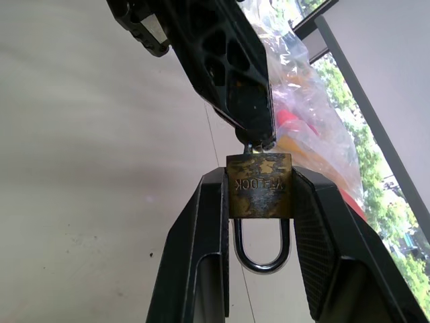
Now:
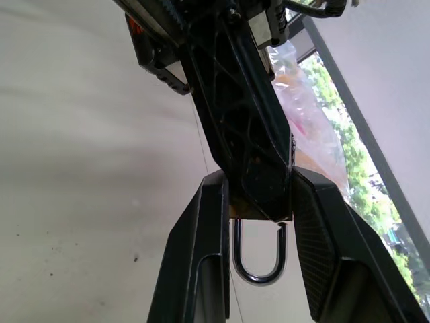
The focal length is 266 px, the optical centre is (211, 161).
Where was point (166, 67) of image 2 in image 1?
moved
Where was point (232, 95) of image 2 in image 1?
moved
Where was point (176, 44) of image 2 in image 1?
moved
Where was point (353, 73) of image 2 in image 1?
[367, 73]
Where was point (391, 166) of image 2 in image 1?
[407, 168]
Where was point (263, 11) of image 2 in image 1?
moved
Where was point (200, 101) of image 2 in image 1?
moved
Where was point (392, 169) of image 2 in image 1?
[408, 171]
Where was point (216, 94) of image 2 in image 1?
moved
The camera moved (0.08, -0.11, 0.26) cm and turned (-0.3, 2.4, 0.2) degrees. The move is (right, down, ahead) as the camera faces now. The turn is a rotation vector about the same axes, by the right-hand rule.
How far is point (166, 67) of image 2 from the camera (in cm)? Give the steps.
In image 1: it moved, so can't triangulate
Estimated depth ~ 12.0 cm
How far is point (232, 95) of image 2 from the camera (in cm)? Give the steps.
In image 1: it moved, so can't triangulate
Estimated depth ~ 9.1 cm
